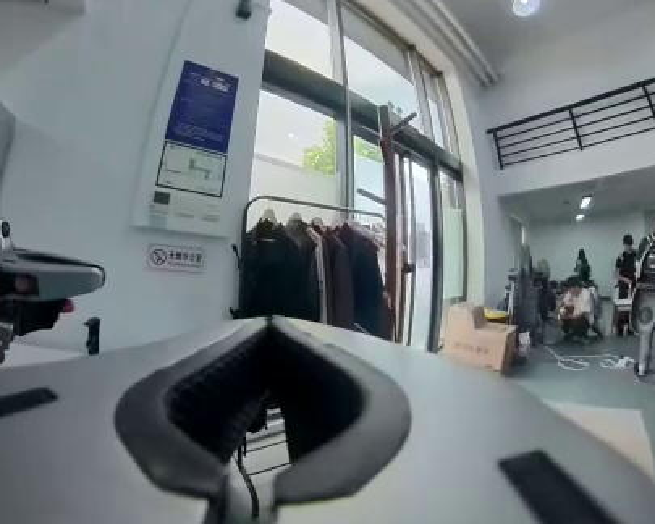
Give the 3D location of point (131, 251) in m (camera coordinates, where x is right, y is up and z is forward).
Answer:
(-0.770, 0.004, 0.787)

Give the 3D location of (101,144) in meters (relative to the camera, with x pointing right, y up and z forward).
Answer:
(-0.895, 0.428, 0.629)

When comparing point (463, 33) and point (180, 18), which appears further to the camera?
point (463, 33)

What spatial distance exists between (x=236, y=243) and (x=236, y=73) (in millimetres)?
899

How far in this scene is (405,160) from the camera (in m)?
2.504

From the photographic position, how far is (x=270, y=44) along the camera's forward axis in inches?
57.01

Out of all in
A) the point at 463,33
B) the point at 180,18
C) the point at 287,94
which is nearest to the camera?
the point at 180,18

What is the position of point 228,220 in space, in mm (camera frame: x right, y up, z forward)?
(-437, 174, 1016)

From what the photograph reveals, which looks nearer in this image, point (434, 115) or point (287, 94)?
point (287, 94)

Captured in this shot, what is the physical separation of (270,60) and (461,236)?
346.6 centimetres

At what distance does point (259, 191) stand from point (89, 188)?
0.988 metres

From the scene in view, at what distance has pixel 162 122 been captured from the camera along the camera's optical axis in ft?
2.506

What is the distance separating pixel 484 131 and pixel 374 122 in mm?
3134

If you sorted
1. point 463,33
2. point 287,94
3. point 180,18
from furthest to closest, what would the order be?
point 463,33, point 287,94, point 180,18

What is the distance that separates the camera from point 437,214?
2977 millimetres

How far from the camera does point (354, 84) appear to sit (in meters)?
2.133

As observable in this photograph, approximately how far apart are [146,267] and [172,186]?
0.359 metres

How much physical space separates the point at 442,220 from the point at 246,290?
2753 millimetres

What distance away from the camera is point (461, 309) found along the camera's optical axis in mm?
2787

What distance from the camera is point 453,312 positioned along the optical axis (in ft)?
9.392

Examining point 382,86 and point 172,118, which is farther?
point 382,86

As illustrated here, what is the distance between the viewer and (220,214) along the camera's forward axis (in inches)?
38.90

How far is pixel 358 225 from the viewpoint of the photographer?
139.2 cm
